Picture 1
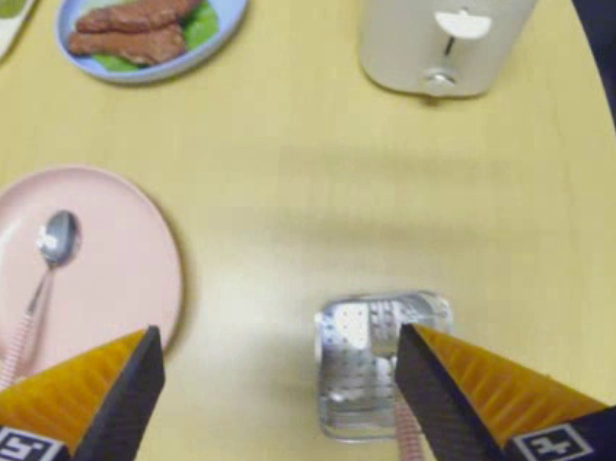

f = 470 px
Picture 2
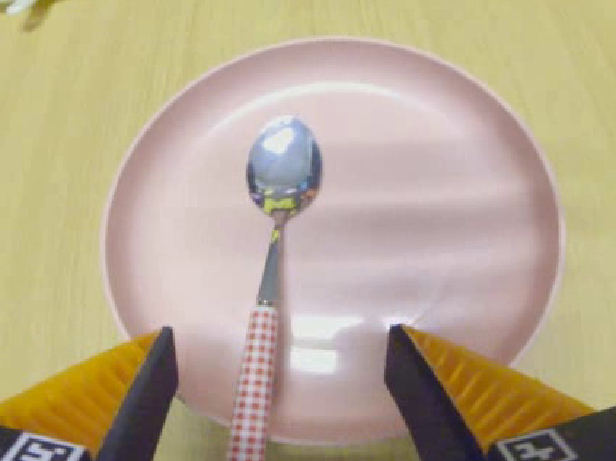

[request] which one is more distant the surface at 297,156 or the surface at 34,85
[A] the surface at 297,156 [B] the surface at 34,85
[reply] [B] the surface at 34,85
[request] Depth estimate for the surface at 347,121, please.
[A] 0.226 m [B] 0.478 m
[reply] [A] 0.226 m
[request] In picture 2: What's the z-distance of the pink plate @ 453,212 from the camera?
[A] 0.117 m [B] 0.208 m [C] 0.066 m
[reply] [B] 0.208 m
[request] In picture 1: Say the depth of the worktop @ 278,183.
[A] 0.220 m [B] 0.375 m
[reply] [B] 0.375 m
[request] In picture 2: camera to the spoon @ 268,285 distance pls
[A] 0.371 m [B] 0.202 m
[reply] [B] 0.202 m
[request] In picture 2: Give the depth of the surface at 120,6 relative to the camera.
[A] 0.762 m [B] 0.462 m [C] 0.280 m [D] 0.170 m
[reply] [C] 0.280 m
